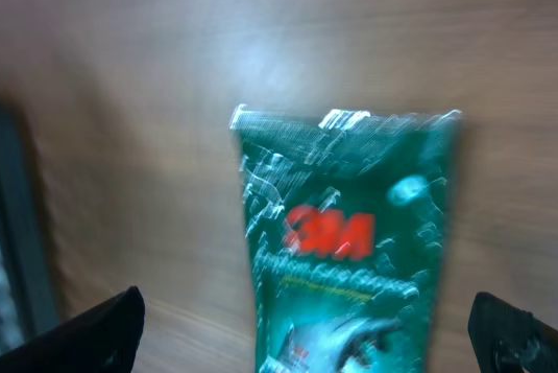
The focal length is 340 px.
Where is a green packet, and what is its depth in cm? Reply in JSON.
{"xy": [345, 172], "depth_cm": 21.4}
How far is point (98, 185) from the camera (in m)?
0.332
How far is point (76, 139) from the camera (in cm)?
33.0
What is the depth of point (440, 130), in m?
0.193
